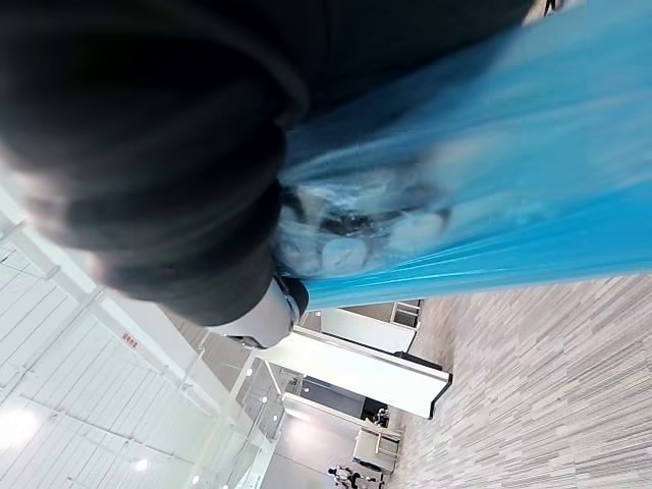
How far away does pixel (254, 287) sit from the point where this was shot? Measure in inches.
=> roughly 3.0 inches
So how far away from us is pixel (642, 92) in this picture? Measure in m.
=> roughly 0.092 meters
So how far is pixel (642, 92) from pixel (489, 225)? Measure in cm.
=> roughly 5.9 centimeters
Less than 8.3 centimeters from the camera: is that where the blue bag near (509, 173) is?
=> nope
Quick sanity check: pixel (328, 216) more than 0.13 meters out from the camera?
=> nope
